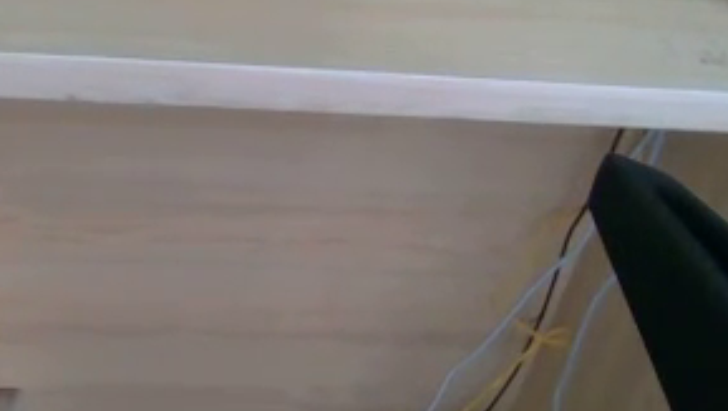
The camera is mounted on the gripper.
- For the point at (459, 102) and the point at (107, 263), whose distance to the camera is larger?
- The point at (107, 263)
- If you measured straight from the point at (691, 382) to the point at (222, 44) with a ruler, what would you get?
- 24.5 centimetres
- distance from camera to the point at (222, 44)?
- 32.2 centimetres
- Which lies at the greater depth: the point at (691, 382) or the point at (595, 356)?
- The point at (595, 356)
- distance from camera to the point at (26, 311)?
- 98.0 centimetres
